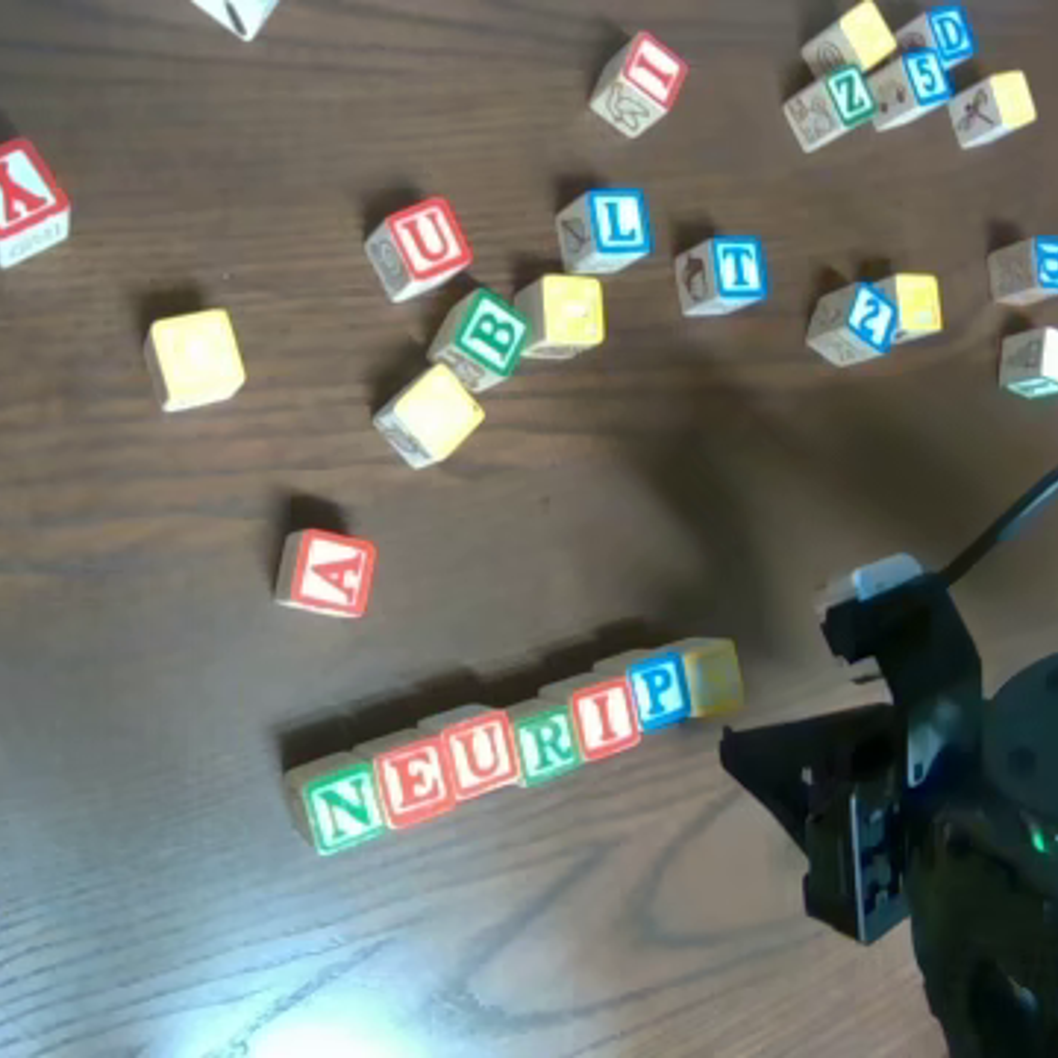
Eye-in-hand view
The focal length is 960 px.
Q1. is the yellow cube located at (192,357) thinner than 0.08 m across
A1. Yes.

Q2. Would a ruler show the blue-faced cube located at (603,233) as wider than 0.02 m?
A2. Yes.

